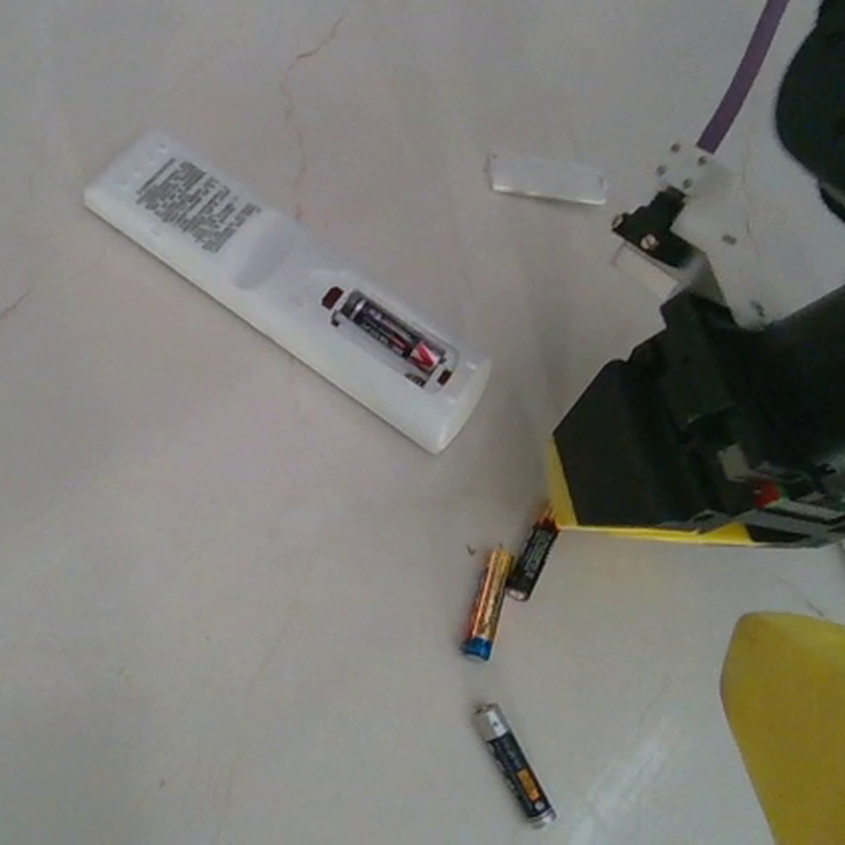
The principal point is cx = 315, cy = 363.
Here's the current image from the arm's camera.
In centimeters, what is the displacement from the camera's optical center to the dark battery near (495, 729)? Use the axes x right, y down, z forward. -> (6.4, 13.1, 28.0)
Could you work out the 3D offset from the gripper's fingertips to the long white remote? Three numbers please, in centimeters, along the camera axes: x right, y down, z forward. -> (-3.0, -8.0, 22.7)
